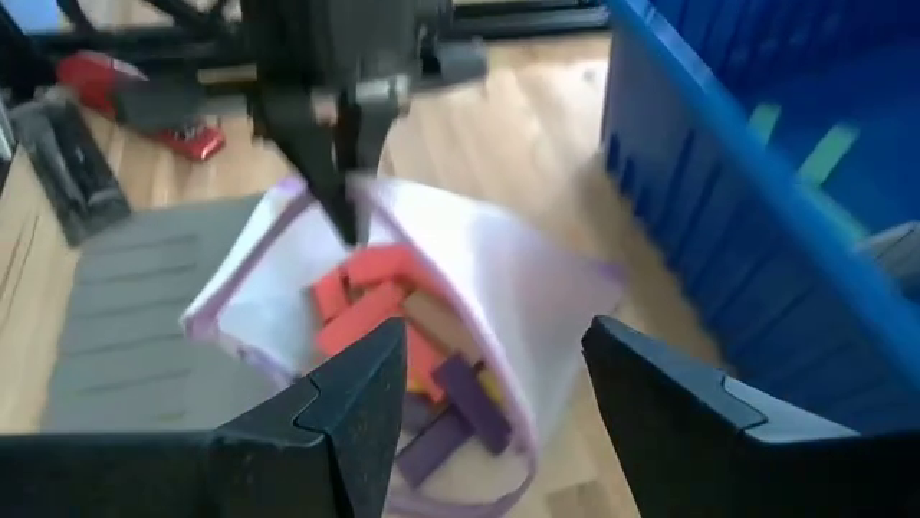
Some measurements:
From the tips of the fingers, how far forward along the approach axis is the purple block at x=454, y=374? approx. 0.180m
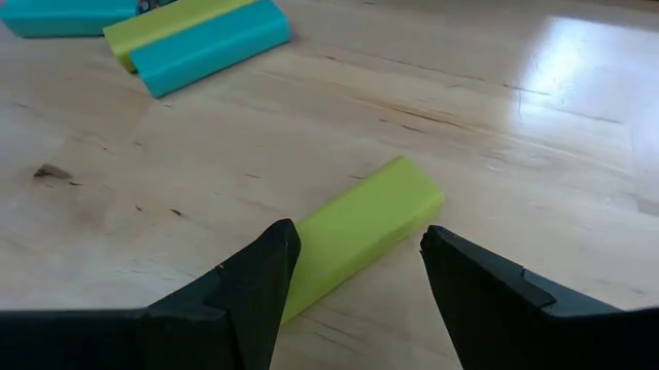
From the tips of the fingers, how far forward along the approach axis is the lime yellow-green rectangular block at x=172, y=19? approx. 0.081m
